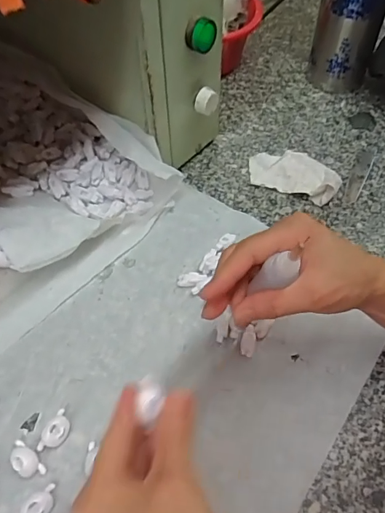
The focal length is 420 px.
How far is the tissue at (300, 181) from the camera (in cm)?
49.3
